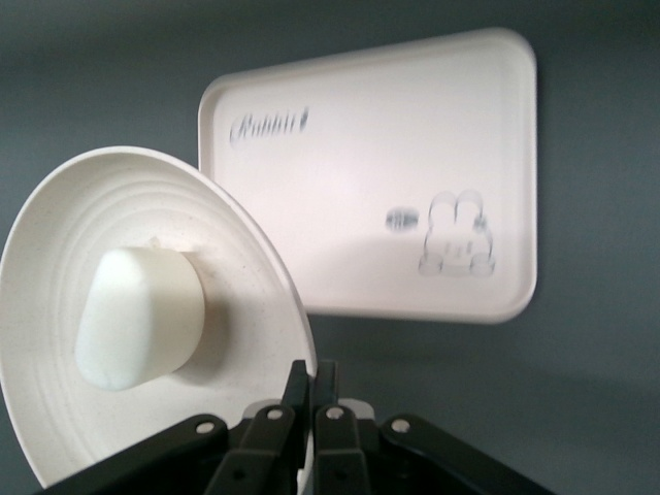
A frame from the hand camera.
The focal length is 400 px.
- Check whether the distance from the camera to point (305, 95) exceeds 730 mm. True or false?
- False
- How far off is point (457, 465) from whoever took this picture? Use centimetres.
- 9.3 cm
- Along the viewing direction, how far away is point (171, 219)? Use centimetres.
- 18.3 cm
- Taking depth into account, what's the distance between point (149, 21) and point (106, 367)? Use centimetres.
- 41.5 cm
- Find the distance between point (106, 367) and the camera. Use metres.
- 0.152 m
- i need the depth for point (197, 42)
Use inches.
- 15.9 in
